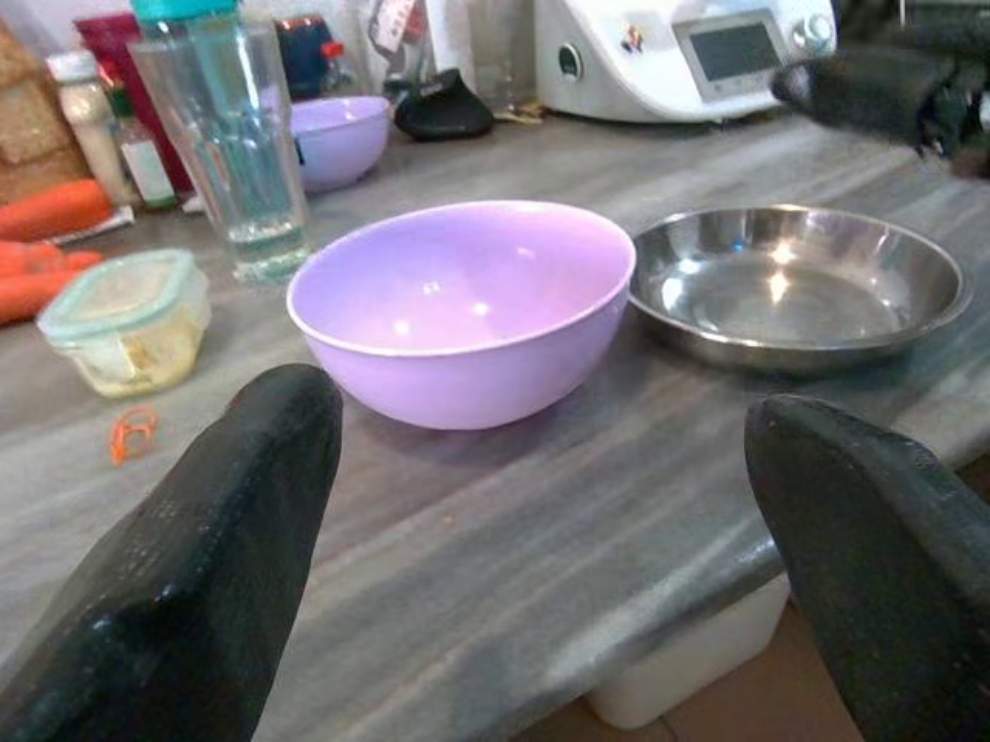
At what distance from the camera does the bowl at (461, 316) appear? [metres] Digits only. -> 0.315
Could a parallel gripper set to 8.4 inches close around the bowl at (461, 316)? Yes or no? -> Yes
